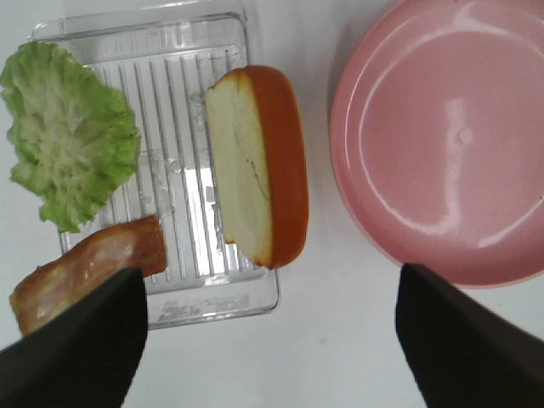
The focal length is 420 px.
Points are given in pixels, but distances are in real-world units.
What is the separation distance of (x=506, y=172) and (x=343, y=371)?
19.4 centimetres

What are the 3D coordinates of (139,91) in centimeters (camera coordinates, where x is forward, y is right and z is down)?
(30.7, -9.5, -6.9)

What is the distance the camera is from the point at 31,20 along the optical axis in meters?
0.301

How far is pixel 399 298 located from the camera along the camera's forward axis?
0.120 metres

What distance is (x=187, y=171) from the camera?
312mm

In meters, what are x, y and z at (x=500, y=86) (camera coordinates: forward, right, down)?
(0.305, 0.166, -0.072)

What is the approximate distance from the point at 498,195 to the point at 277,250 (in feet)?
0.682

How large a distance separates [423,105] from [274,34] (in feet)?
0.393

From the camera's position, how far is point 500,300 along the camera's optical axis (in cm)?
32.5

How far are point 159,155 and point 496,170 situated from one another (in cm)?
24.9

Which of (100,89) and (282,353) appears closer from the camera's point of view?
(100,89)

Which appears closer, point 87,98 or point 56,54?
point 56,54

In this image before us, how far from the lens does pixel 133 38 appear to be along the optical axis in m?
0.273

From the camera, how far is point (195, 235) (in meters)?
0.316

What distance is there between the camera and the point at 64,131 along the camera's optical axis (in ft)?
0.885

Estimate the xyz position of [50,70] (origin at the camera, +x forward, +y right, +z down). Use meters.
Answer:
(0.259, -0.134, -0.070)

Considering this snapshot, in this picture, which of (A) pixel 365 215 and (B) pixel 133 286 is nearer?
(B) pixel 133 286

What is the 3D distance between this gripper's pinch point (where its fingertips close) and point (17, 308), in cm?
17.3

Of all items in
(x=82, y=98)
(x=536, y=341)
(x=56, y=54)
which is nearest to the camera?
(x=536, y=341)

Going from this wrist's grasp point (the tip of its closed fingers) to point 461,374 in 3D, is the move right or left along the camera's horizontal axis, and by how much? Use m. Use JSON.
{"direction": "right", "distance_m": 0.039}

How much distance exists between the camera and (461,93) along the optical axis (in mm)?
306

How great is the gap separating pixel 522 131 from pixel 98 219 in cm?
31.8

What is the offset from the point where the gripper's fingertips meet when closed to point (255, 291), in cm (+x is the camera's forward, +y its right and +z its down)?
(20.1, -1.2, 5.0)

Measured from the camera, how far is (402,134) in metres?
0.307

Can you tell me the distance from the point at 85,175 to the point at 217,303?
125 mm

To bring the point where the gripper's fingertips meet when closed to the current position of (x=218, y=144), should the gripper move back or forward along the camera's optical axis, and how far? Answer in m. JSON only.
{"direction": "forward", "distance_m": 0.159}

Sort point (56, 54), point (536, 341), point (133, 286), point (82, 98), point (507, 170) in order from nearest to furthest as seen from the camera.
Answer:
point (536, 341)
point (133, 286)
point (56, 54)
point (82, 98)
point (507, 170)
